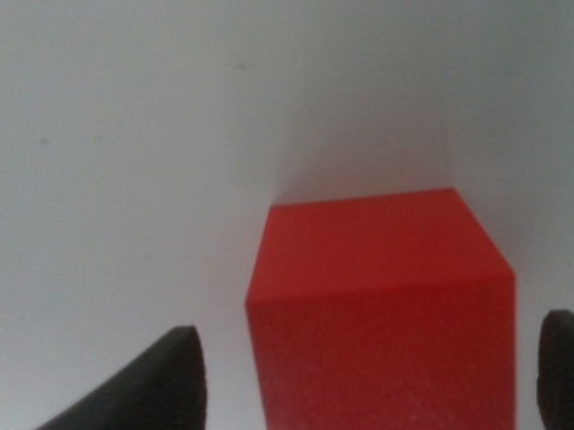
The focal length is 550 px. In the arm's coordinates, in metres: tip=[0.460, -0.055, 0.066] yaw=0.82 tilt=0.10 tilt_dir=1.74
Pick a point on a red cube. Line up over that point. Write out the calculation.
Red cube: at (381, 312)
Going straight down, the gripper lands at: (382, 355)
Error right in the image ≈ -0.002 m
Error up in the image ≈ 0.018 m
Image right, in the arm's axes = (cos(yaw), sin(yaw)) = (cos(0.82), sin(0.82)) = (0.682, 0.731)
Image up, in the arm's axes = (-sin(yaw), cos(yaw)) = (-0.731, 0.682)
Move = error right · image right + error up · image up = -0.002 · (0.682, 0.731) + 0.018 · (-0.731, 0.682) = (-0.015, 0.011) m
Target = tip + move = (0.460, -0.055) + (-0.015, 0.011) = (0.445, -0.044) m
Distance to move = √((-0.015)² + 0.011²) = 0.019 m
Lined up to begin with (within 0.02 m)? 0.019 < 0.02, so yes
